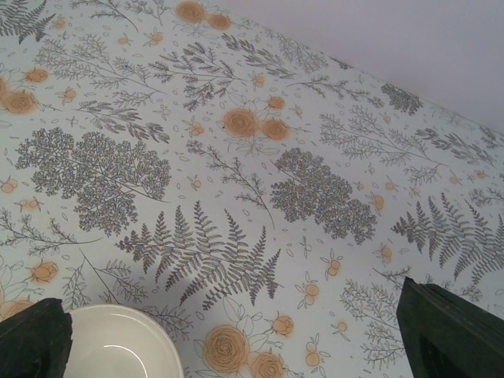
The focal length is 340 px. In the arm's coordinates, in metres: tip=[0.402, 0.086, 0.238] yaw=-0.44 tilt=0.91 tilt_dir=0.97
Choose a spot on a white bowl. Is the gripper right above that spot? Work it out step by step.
White bowl: pixel (122, 351)
Where the gripper would land: (188, 344)
Gap right in the image ≈ -0.055 m
Gap up in the image ≈ -0.005 m
Image right, in the arm's axes = (cos(yaw), sin(yaw)) = (cos(-0.44), sin(-0.44)) = (0.905, -0.426)
Image up, in the arm's axes = (-sin(yaw), cos(yaw)) = (0.426, 0.905)
Move = gap right × image right + gap up × image up = -0.055 × (0.905, -0.426) + (-0.005) × (0.426, 0.905) = (-0.052, 0.019) m
Goal = tip + move = (0.402, 0.086) + (-0.052, 0.019) = (0.350, 0.105) m
Length of the move = √((-0.052)² + 0.019²) = 0.055 m
Lined up (within 0.02 m)? 0.055 ≥ 0.02, so no
